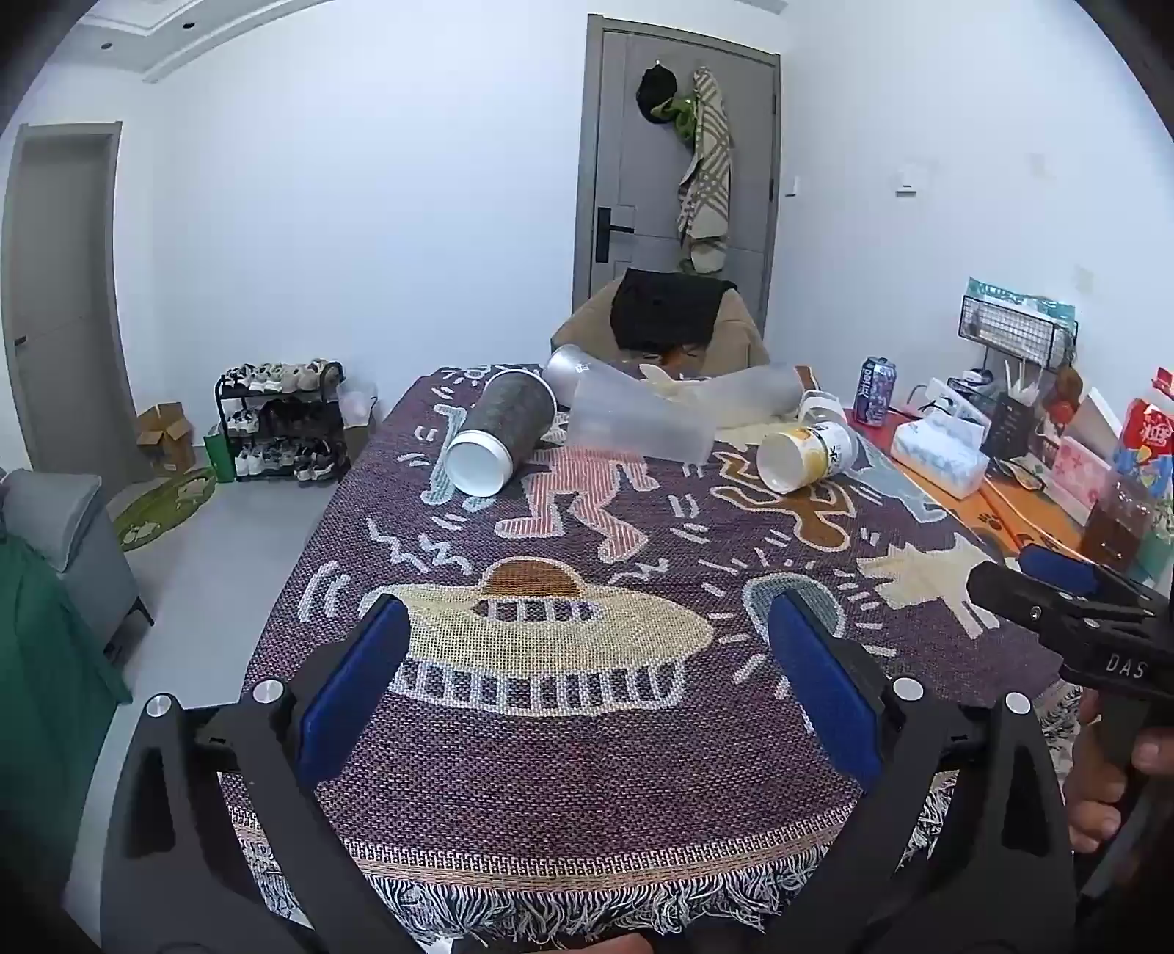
The z-distance from the camera to the frosted cup seen at (617,415) is 19 inches.
The scene depth at the patterned cloth seen at (588,743) is 8 inches.
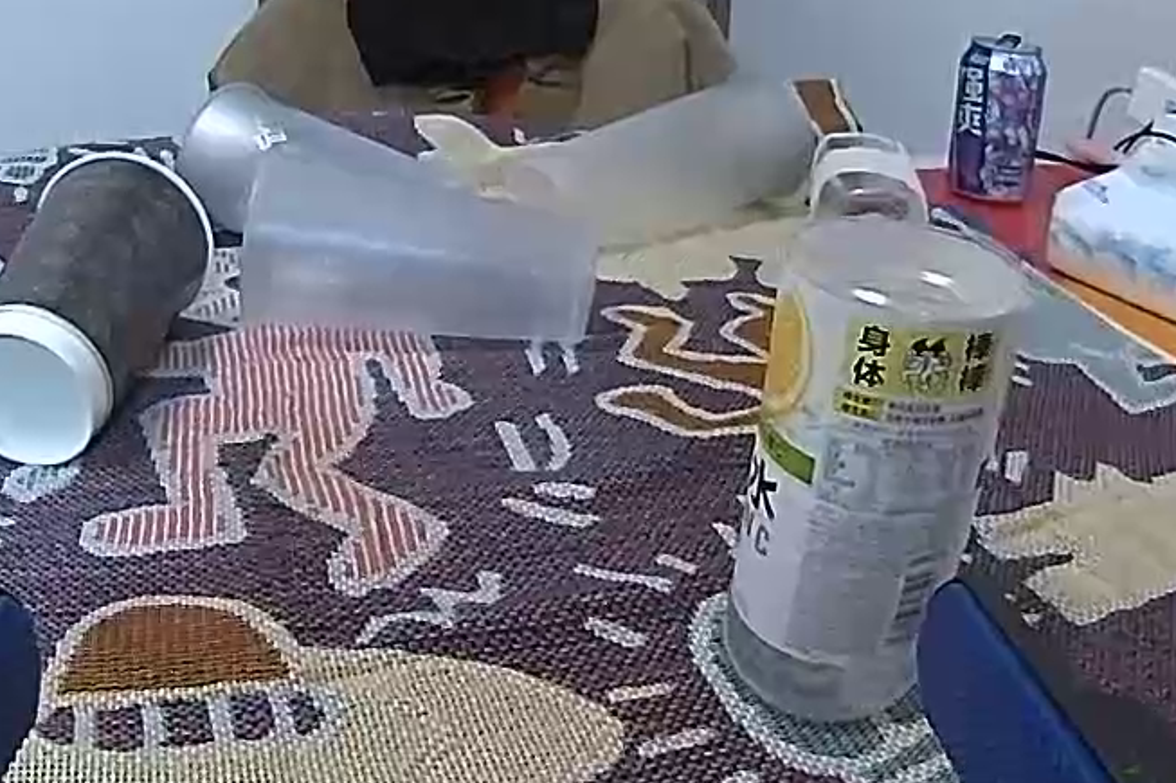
The z-distance from the camera to the frosted cup seen at (339,242) is 19 inches.
The scene depth at the purple can is 28 inches.
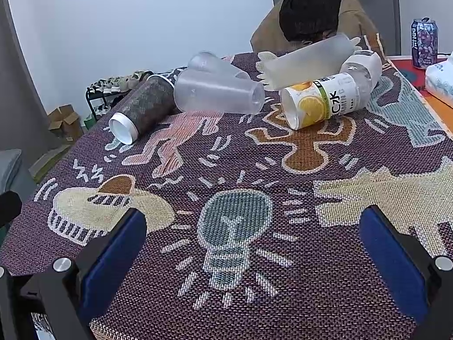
The z-distance from the camera to the frosted cup seen at (197,89) is 19 inches.
The scene depth at the purple can is 19 inches.
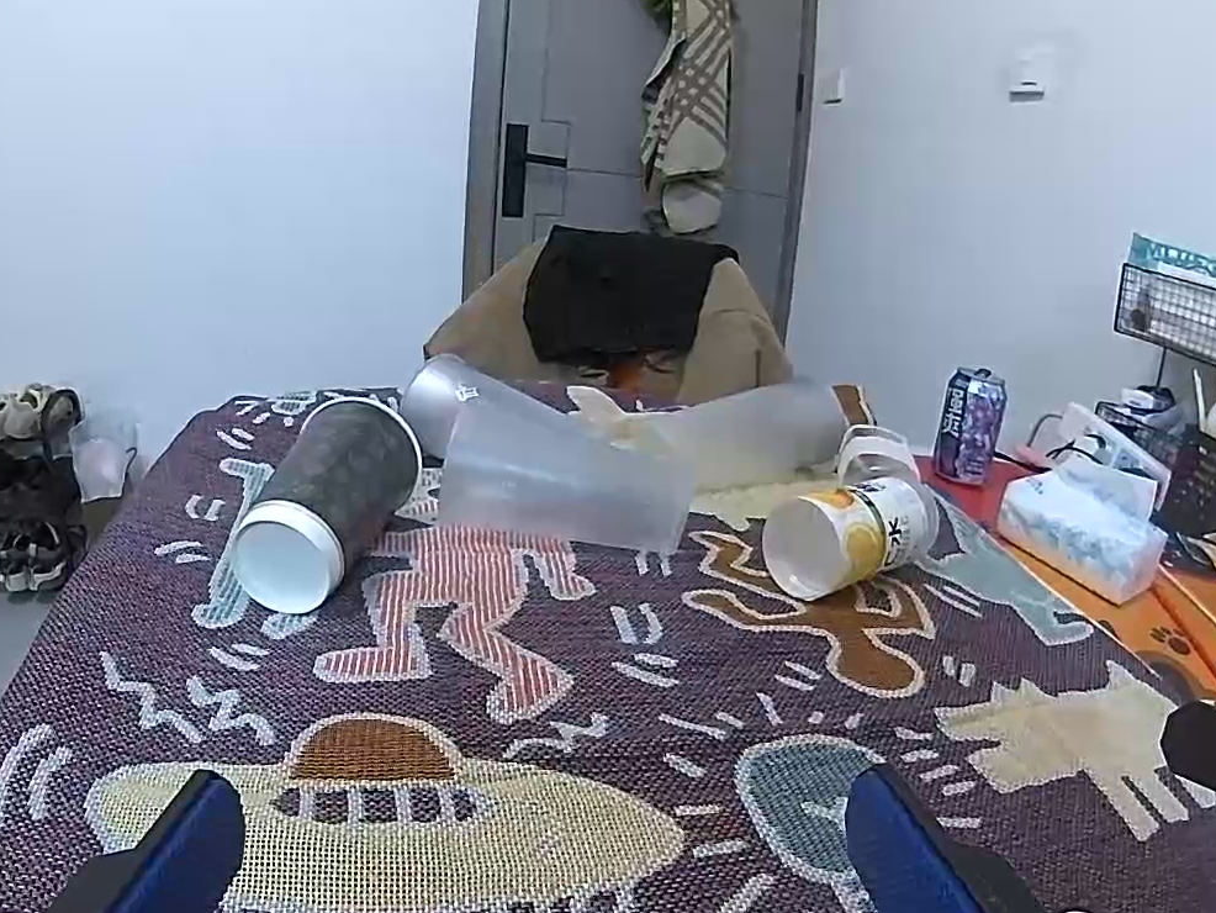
The z-distance from the camera to the tissue box seen at (1085,537) is 20 inches.
The scene depth at the frosted cup seen at (524,470) is 19 inches.
